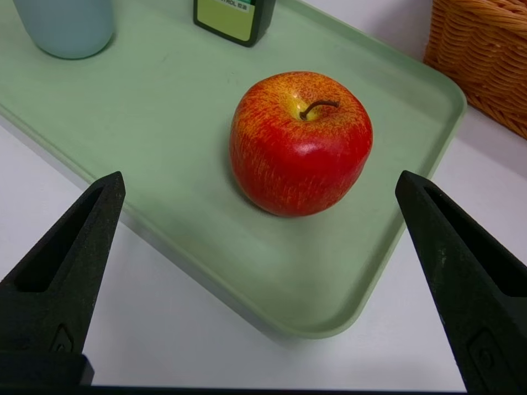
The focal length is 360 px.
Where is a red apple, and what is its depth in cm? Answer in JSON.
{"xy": [301, 143], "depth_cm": 17.0}
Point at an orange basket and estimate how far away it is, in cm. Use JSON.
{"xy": [512, 63], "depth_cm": 25.7}
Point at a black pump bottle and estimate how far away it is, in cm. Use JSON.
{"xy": [234, 18], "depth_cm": 29.3}
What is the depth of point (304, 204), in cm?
19.2
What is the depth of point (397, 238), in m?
0.219
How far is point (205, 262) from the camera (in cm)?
20.5
